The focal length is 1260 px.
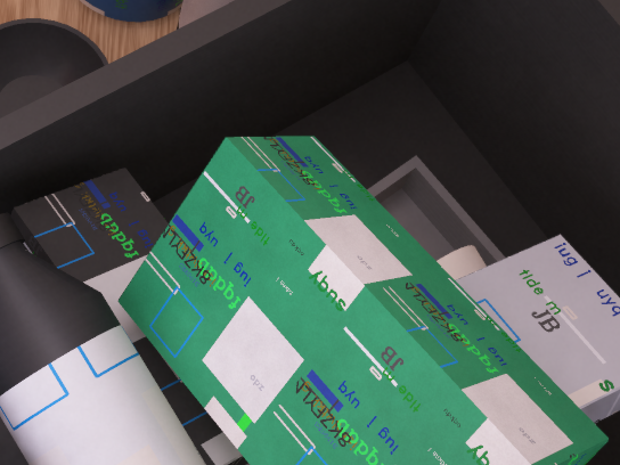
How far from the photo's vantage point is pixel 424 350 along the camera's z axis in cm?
46.0

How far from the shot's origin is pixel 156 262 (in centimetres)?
53.0

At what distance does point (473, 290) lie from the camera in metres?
0.60

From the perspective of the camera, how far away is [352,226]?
19.95 inches

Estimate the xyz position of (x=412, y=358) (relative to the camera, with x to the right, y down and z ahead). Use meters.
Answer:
(0.037, 0.046, 0.463)

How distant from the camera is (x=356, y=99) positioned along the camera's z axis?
0.78 meters

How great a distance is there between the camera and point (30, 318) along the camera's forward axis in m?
0.49

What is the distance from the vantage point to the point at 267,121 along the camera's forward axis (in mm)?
723

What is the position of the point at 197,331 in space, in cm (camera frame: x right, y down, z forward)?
(-4.6, 4.1, 52.0)

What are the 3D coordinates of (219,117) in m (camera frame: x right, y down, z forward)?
(-0.048, -0.061, 0.666)

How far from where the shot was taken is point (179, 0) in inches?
29.96

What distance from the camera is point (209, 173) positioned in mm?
511
